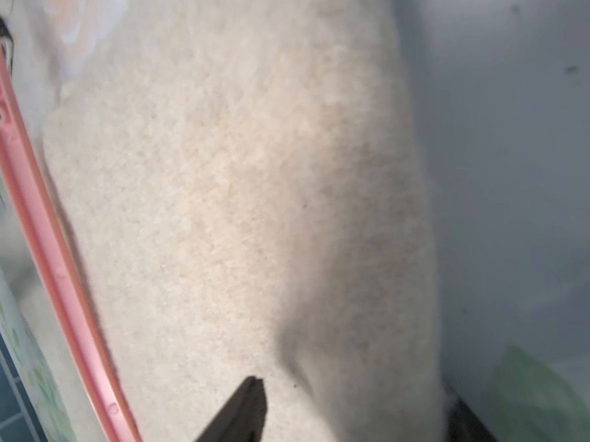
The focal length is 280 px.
1. If you measured from the camera, would pixel <77, 133> or pixel <483, 58> be closer?
pixel <483, 58>
2. What's the depth to pixel <476, 149>? [centimeters] Leave out the unit.
6.8
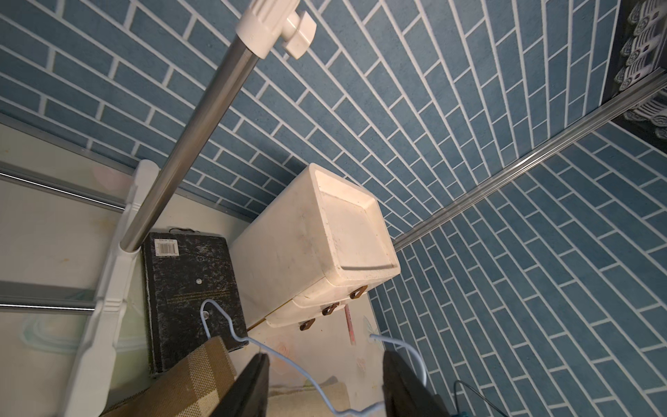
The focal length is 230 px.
3. If you measured from the camera, would pixel <542, 228> or pixel <480, 48> be closer?
pixel <480, 48>
4. What's the depth to pixel <485, 398>? [centimeters] Leave out the unit.
62.4
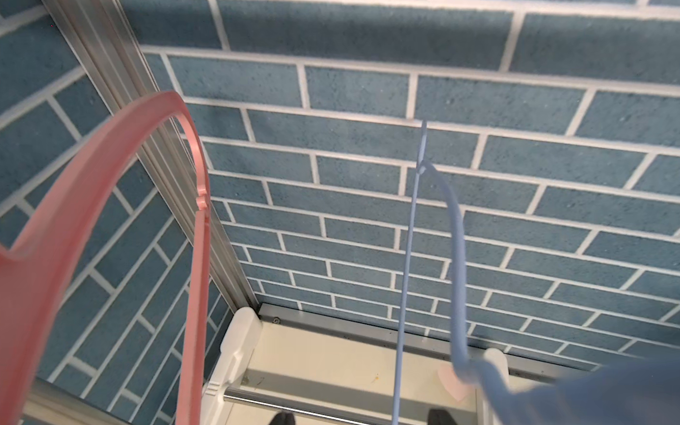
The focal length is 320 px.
5. If you measured from the camera, would pixel <340, 200> or pixel <602, 128> be closer?
pixel <602, 128>
6. What's the depth to pixel <26, 133>? [centimeters] Leave out the unit.
25.7
